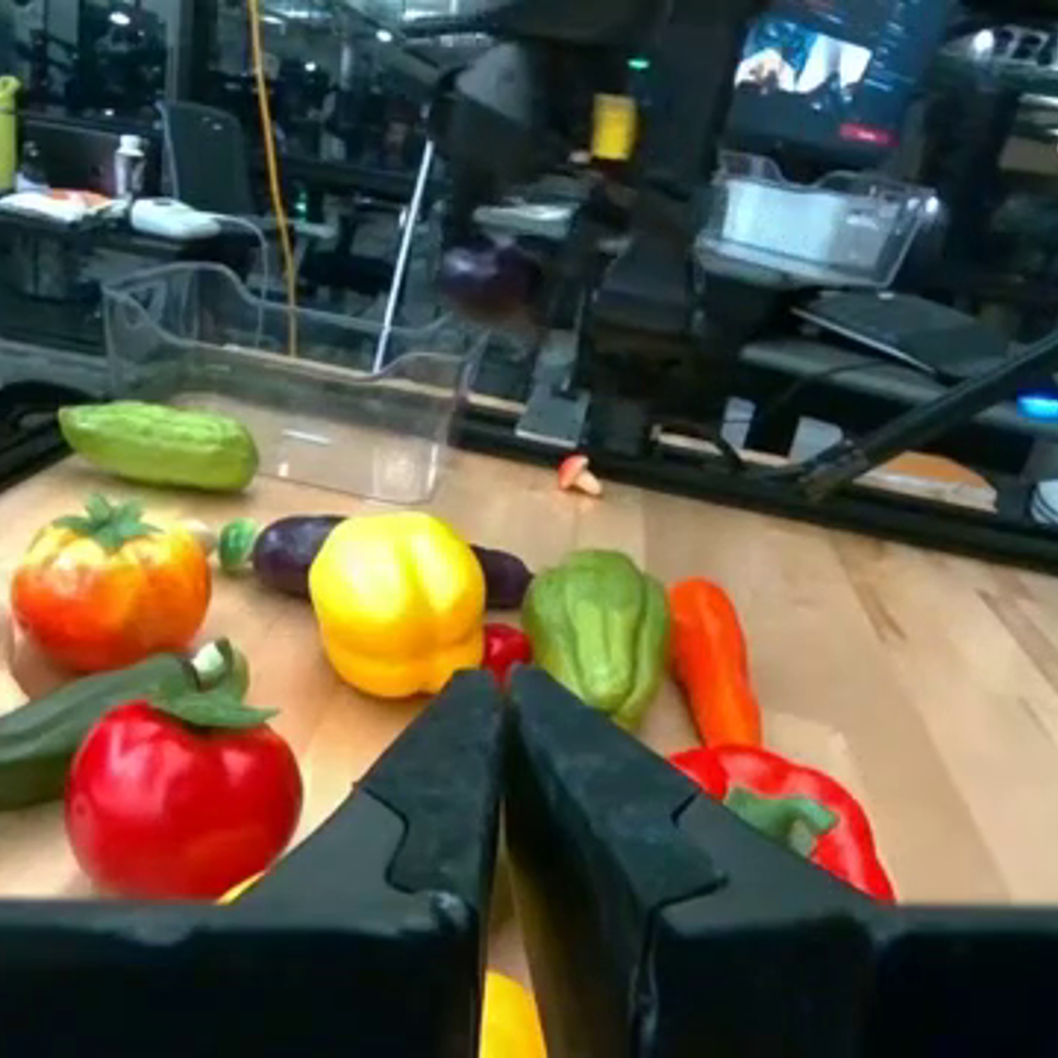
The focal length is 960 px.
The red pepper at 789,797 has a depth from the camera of 0.27 metres.
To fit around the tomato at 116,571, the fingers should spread 0.08 metres.
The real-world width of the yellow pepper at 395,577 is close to 0.07 metres.
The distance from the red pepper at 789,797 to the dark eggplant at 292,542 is 0.28 metres.
